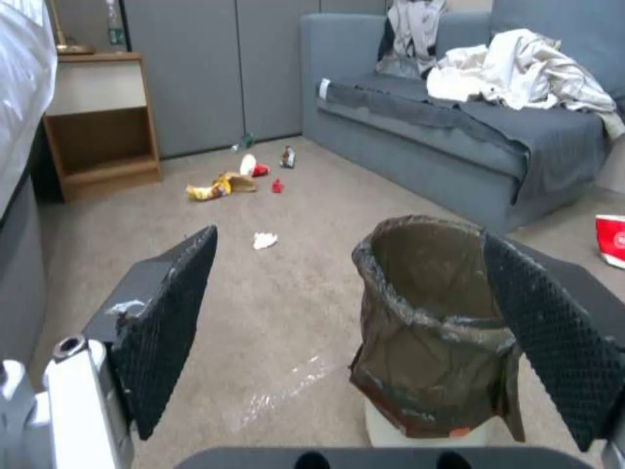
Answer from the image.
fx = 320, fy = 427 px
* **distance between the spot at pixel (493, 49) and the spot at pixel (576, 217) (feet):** 2
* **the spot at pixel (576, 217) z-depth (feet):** 4
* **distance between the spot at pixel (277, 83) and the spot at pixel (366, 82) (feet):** 2
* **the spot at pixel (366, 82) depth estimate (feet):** 5
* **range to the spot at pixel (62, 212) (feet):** 4
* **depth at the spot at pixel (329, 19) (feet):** 6
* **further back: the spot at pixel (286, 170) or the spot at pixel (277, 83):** spot at pixel (277, 83)
